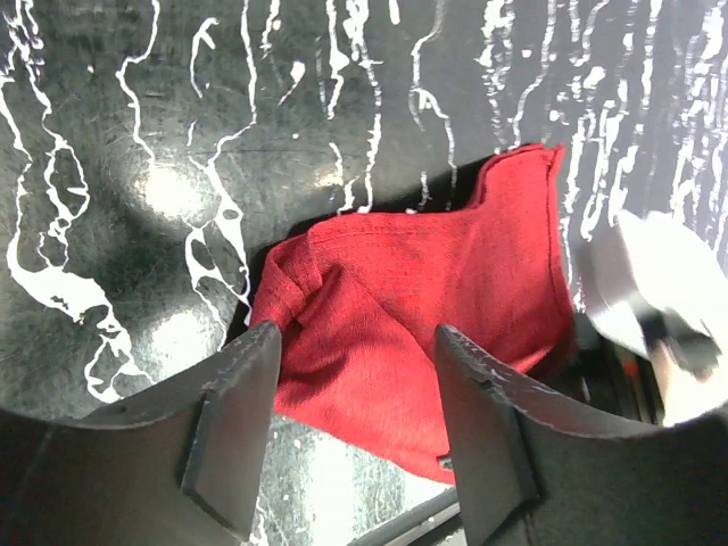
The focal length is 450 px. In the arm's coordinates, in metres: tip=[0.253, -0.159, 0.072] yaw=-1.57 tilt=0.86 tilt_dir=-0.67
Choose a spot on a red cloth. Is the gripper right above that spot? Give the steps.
Red cloth: at (357, 290)
Where the gripper would land: (292, 300)
Gap right in the picture ~ 0.030 m
Gap up in the picture ~ 0.002 m
Picture right, in the arm's axes = (cos(yaw), sin(yaw)) = (cos(-1.57), sin(-1.57)) = (0.001, -1.000)
Picture up, in the arm's axes = (-sin(yaw), cos(yaw)) = (1.000, 0.001)
Move = gap right * picture right + gap up * picture up = 0.030 * (0.001, -1.000) + 0.002 * (1.000, 0.001) = (0.002, -0.030) m
New position = tip + move = (0.253, -0.159) + (0.002, -0.030) = (0.255, -0.189) m
Distance to move = sqrt(0.002**2 + (-0.030)**2) = 0.030 m
Lined up (within 0.02 m)? 0.030 >= 0.02, so no
